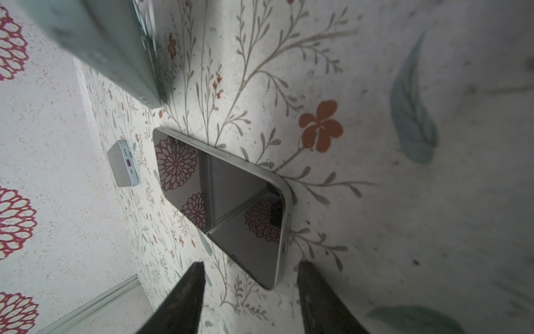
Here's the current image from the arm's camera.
Question: You're looking through the wrist camera. How would you move to aim straight at the phone @ 232,197? (in inches)
Answer: left 0.4 inches; up 0.6 inches

Question: How far from the camera would you say the phone @ 232,197 is?
[1] 2.4 inches
[2] 3.3 inches
[3] 4.8 inches
Answer: [3] 4.8 inches

